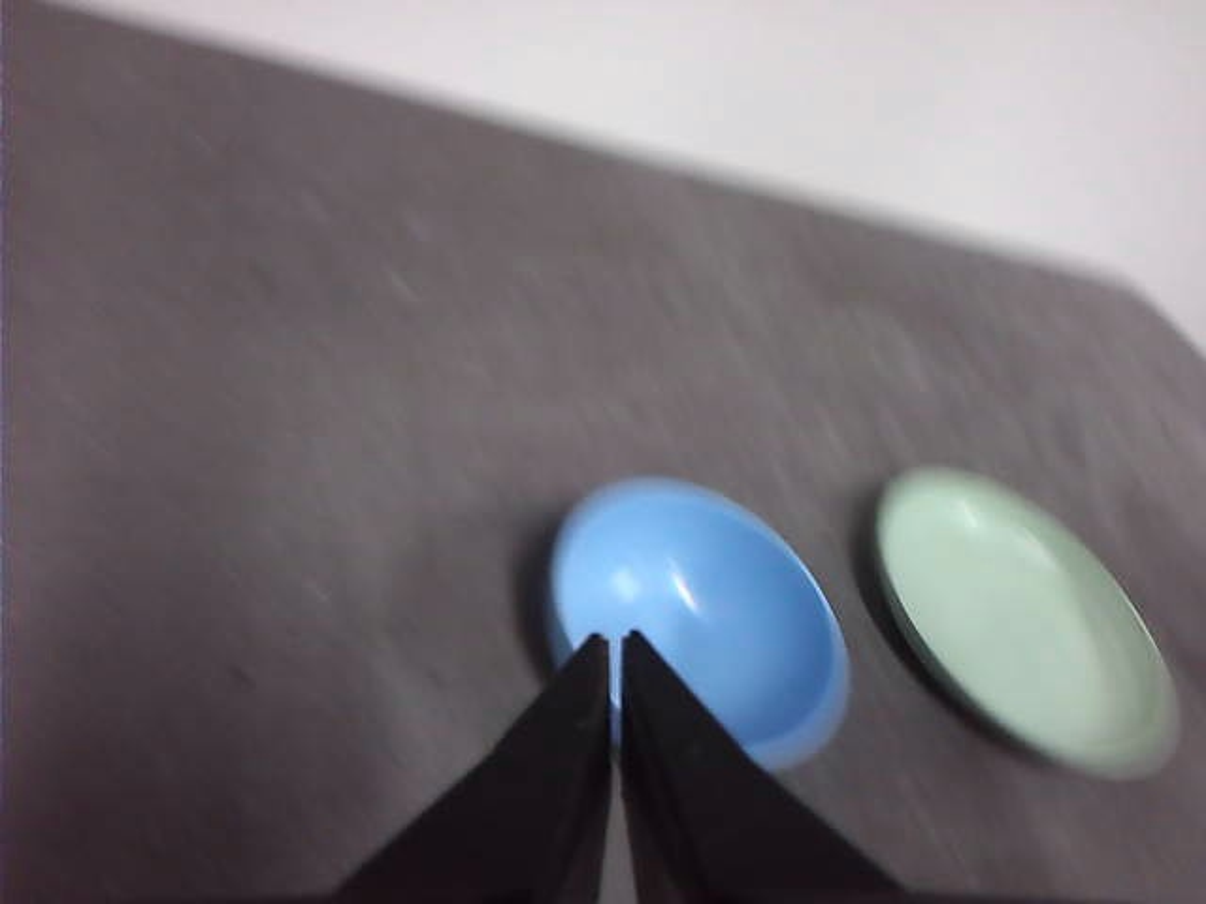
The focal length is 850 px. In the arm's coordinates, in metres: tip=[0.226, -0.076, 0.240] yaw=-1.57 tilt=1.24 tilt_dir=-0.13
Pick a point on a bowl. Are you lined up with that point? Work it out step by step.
Bowl: at (701, 611)
Going straight down, the gripper lands: below the image
Error right in the image ≈ 0.120 m
Error up in the image ≈ 0.193 m
Image right, in the arm's axes = (cos(yaw), sin(yaw)) = (cos(-1.57), sin(-1.57)) = (0.001, -1.000)
Image up, in the arm's axes = (-sin(yaw), cos(yaw)) = (1.000, 0.001)
Move = error right × image right + error up × image up = 0.120 × (0.001, -1.000) + 0.193 × (1.000, 0.001) = (0.193, -0.120) m
Goal = tip + move = (0.226, -0.076) + (0.193, -0.120) = (0.419, -0.196) m
Distance to move = √(0.193² + (-0.120)²) = 0.227 m
Lined up (within 0.02 m)? 0.227 ≥ 0.02, so no
